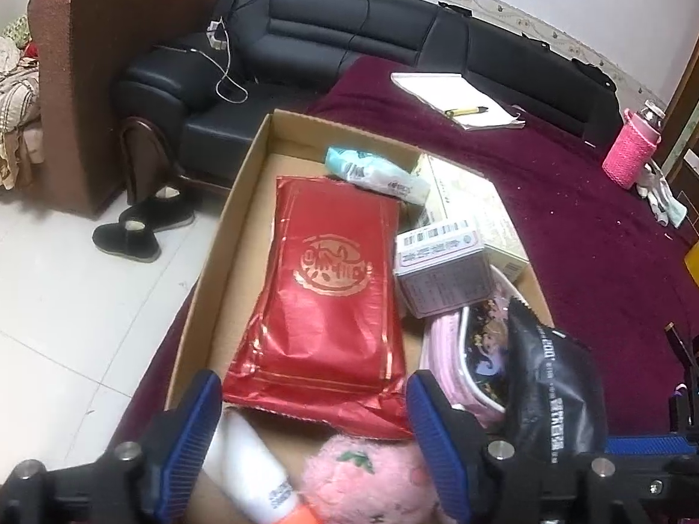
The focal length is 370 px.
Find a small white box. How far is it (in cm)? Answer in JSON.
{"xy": [441, 268], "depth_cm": 17.2}
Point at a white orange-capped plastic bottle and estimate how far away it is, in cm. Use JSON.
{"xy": [240, 464], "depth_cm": 12.9}
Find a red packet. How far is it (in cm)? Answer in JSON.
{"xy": [320, 347], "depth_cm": 15.7}
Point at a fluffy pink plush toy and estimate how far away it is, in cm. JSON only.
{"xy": [370, 491], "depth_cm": 12.3}
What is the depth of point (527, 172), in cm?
42.6
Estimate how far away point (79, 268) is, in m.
1.123
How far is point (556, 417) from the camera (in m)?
0.132
